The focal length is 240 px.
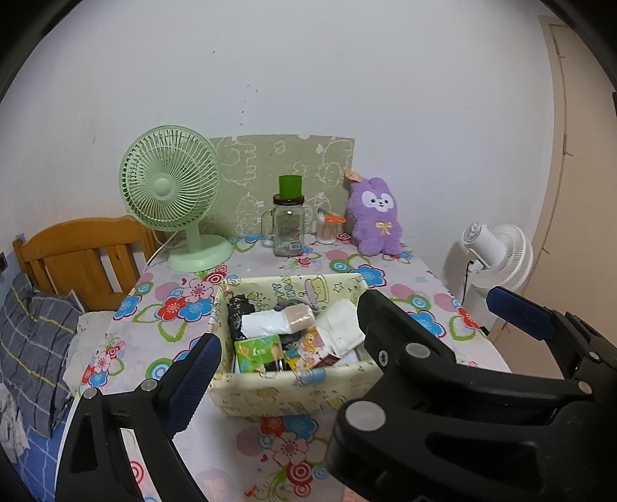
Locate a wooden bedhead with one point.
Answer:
(77, 255)

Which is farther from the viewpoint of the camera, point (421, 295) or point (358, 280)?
point (421, 295)

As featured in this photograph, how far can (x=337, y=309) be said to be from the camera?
0.312 metres

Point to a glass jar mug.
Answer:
(288, 231)

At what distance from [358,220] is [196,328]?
1.476 ft

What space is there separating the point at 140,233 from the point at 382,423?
73.6 cm

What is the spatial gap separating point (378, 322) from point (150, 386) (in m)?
0.090

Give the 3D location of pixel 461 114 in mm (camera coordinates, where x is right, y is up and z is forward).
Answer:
(498, 516, 543)

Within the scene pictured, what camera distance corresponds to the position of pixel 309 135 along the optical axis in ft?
1.812

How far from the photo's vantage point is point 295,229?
528mm

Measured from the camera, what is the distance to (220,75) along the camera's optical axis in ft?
1.373

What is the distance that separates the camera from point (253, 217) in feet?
2.120

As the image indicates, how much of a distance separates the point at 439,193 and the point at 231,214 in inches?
26.35

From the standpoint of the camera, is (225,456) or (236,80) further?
(236,80)

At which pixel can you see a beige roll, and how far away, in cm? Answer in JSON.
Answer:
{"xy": [299, 318], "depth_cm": 27.1}

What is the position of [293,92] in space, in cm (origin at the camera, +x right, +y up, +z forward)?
(-4.6, 45.3, 48.0)

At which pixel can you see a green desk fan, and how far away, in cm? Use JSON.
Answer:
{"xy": [170, 193], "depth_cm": 35.8}

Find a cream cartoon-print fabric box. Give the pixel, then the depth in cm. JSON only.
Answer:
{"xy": [293, 390], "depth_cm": 19.8}

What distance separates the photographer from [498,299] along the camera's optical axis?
123 millimetres

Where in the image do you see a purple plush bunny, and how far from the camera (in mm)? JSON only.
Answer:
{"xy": [376, 216], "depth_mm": 568}

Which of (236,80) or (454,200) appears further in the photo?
(454,200)

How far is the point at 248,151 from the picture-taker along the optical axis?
55.0 cm

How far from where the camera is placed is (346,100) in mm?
509
